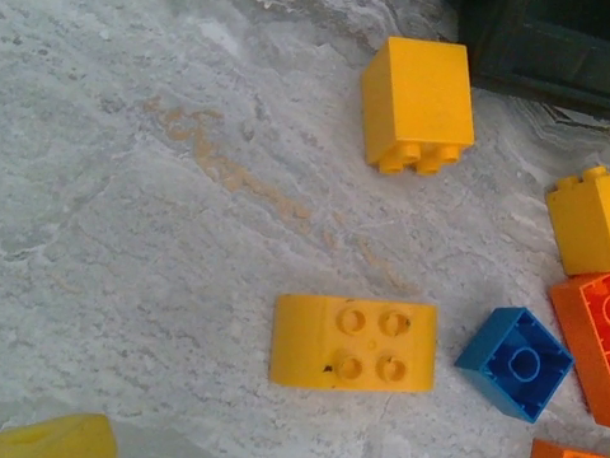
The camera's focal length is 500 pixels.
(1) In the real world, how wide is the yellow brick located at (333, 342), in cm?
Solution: 3.1 centimeters
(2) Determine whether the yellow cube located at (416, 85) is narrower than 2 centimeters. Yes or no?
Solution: No
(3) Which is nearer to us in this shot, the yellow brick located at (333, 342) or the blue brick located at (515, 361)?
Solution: The yellow brick
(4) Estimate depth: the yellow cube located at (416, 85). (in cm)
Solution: 17.7 centimeters
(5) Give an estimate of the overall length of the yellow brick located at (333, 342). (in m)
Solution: 0.060 meters
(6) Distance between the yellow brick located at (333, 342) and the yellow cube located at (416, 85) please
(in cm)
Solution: 9.5 centimeters
